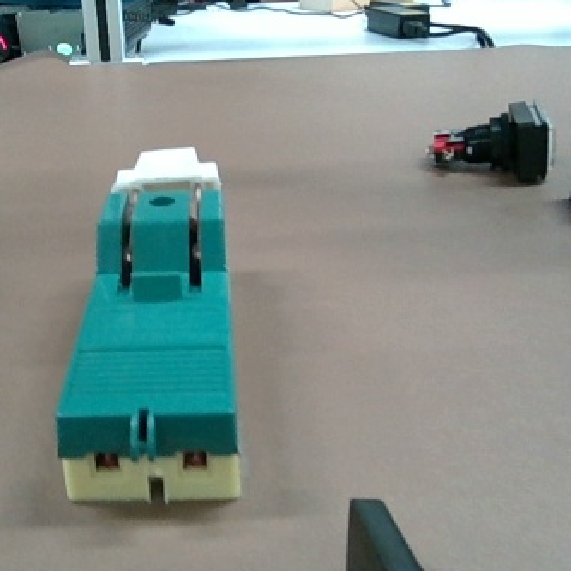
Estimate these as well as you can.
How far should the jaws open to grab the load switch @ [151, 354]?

The breadth of the load switch @ [151, 354] is about 4.2 cm.

